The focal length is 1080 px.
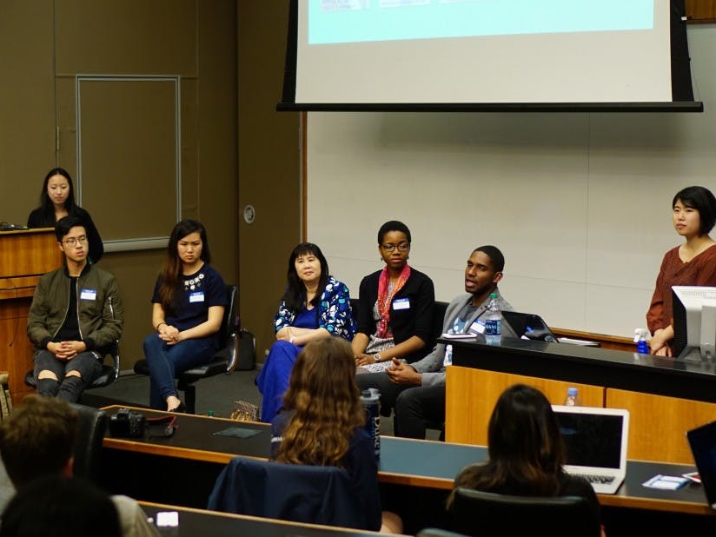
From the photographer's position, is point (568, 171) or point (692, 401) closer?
point (692, 401)

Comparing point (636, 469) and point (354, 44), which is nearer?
point (636, 469)

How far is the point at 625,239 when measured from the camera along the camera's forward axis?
6.19 m

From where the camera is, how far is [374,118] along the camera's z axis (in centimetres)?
751

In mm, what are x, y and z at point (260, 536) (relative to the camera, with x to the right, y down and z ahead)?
(-273, 750, 3025)

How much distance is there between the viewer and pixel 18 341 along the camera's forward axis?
21.6ft

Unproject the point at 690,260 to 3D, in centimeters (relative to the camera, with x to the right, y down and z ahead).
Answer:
(162, -4, 522)

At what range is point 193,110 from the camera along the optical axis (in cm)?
823

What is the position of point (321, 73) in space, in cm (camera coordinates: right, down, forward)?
(-25, -132, 731)

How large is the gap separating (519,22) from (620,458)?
11.1 ft

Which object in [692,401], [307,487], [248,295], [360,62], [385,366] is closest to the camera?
[307,487]

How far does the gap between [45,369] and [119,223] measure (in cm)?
203

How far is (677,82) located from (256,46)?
11.9 feet

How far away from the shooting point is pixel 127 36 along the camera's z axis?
7.82 m

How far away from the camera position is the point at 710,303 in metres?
4.43

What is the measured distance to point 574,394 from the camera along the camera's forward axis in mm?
4410

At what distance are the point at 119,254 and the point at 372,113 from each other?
2.11m

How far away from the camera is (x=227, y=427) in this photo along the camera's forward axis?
4362 mm

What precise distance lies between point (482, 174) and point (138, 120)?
268 centimetres

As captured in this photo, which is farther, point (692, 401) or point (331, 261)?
point (331, 261)

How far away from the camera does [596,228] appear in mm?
6319

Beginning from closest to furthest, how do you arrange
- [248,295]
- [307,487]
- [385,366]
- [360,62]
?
[307,487] < [385,366] < [360,62] < [248,295]

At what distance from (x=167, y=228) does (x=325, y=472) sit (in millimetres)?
5219
